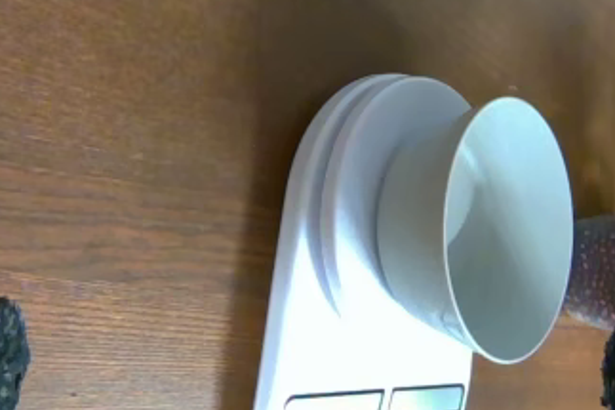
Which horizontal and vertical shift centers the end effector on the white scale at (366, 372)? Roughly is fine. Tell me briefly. Translate 19 millimetres right and 166 millimetres down.
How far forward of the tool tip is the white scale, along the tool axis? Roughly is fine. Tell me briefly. Looks like 144 millimetres.
